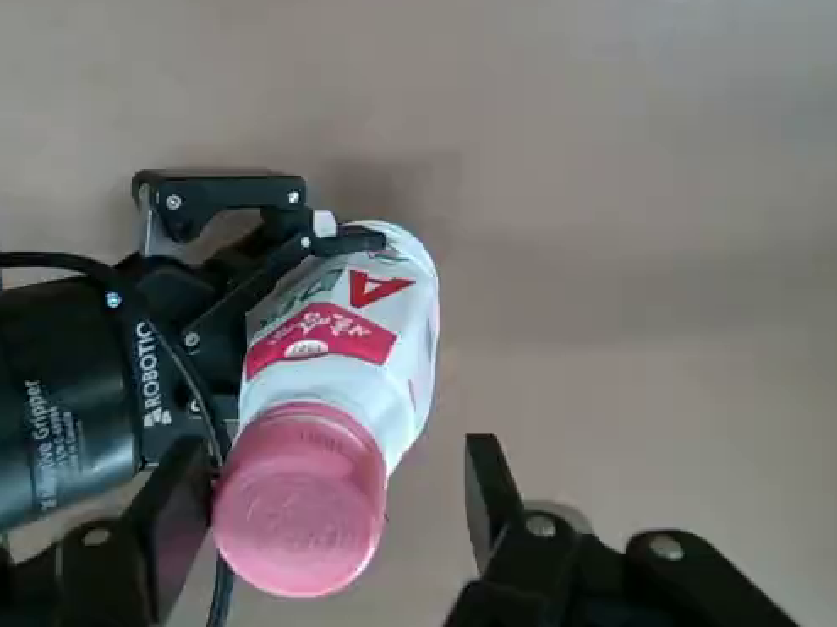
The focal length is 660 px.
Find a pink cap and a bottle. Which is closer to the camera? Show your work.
Pink cap: at (301, 489), depth ≈ 15.0 cm
Bottle: at (339, 365), depth ≈ 18.6 cm
Compare the depths: 15.0 < 18.6
Closer to the camera: pink cap
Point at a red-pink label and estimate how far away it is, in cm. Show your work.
Position in the image: (325, 328)
Endpoints: (254, 344), (383, 329)
Apparent size = sqrt((383 - 254)^2 + (344 - 329)^2) = 130 px
Real size ≈ 4.1 cm
Distance from the camera = focal length * real size / apparent size = 660 * 4.1 / 130 = 20.8 cm
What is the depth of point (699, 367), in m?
0.34
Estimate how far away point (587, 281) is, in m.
0.33
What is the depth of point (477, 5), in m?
0.31
